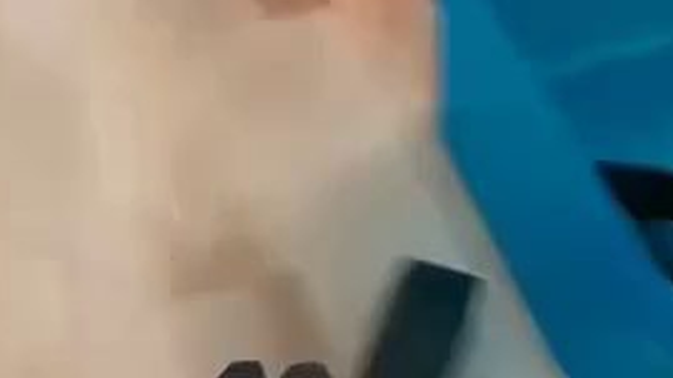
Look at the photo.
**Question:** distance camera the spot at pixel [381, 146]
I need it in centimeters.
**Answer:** About 25.3 cm from the camera.

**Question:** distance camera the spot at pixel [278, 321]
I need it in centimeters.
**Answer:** About 21.7 cm from the camera.

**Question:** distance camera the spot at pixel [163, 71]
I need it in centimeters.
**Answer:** About 26.8 cm from the camera.

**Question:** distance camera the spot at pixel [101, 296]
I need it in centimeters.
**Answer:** About 21.8 cm from the camera.

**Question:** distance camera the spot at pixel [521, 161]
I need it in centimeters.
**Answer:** About 19.5 cm from the camera.

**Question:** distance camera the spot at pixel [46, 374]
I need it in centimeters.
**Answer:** About 20.4 cm from the camera.

